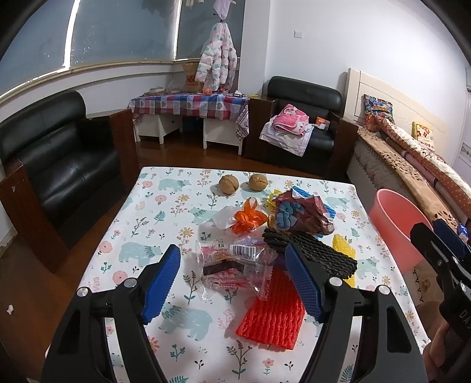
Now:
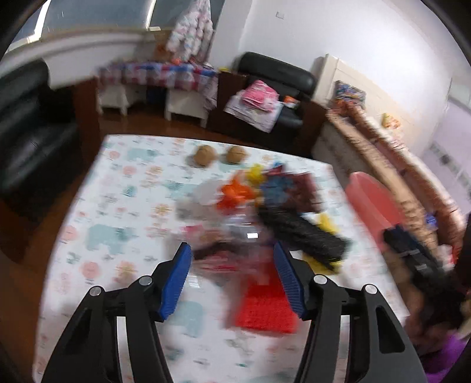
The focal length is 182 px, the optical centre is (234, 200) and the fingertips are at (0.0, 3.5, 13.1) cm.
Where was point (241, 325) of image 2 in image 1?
[239, 334]
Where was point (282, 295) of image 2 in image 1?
[284, 310]
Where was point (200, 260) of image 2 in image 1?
[210, 275]
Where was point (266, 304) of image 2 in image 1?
[268, 318]
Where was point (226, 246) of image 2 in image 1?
[234, 264]
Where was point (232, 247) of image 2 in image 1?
[239, 265]
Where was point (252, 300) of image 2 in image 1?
[253, 313]
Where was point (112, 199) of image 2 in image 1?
[144, 222]
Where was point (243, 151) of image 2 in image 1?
[263, 179]
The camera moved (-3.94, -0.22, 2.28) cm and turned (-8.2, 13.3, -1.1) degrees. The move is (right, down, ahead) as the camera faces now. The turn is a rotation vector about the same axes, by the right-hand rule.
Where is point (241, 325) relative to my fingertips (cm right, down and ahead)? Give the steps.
In image 1: (239, 334)
Lens distortion: large, but it mostly cancels out here
Corrected for the turn = (239, 334) rotated by (8.2, -13.3, 1.1) degrees = (195, 299)
Shift in x = 195 - 241 = -46 px
Pixels from centre = 195 - 234 = -39 px
Depth = (focal length · move right - pixels from centre · move ahead) / shift = (182 · (-3.94) - (-39) · 2.28) / (-46) = (-717.08 - (-88.92)) / (-46) = -628.16 / (-46) = 13.7 cm
Right of the camera ≈ 0.7 cm
Down from the camera ≈ 11.4 cm
Offset = (right, down, depth) - fingertips = (0.7, 11.4, 13.7) - (0.0, 3.5, 13.1) = (0.7, 7.9, 0.6) cm
Would the fingertips close on that exact spot? no
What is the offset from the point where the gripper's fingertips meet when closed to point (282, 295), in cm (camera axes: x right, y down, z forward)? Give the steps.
In image 1: (284, 310)
Lens distortion: large, but it mostly cancels out here
Corrected for the turn = (284, 310) rotated by (8.2, -13.3, 1.1) degrees = (237, 275)
Shift in x = 237 - 282 = -45 px
Pixels from centre = 237 - 234 = 3 px
Depth = (focal length · move right - pixels from centre · move ahead) / shift = (182 · (-3.94) - 3 · 2.28) / (-45) = (-717.08 - 6.84) / (-45) = -723.92 / (-45) = 16.1 cm
Right of the camera ≈ 4.9 cm
Down from the camera ≈ 9.7 cm
Offset = (right, down, depth) - fingertips = (4.9, 9.7, 16.1) - (0.0, 3.5, 13.1) = (4.9, 6.2, 3.0) cm
Would the fingertips close on that exact spot? no
